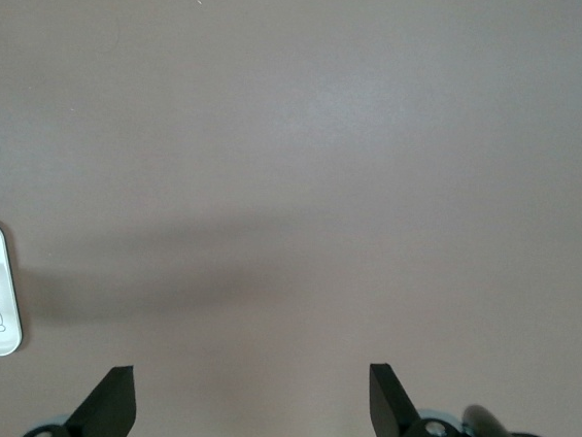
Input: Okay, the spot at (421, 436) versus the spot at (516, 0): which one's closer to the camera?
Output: The spot at (421, 436) is nearer the lens.
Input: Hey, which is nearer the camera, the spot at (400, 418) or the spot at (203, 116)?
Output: The spot at (400, 418) is the nearer one.
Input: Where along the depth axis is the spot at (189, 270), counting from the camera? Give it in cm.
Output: That's 60.4 centimeters.
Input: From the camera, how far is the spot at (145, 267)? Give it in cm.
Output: 60.2 centimeters, roughly.
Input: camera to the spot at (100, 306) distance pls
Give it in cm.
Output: That's 61.0 centimeters.
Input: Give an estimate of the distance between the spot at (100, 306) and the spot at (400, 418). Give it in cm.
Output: I get 60.2 centimeters.
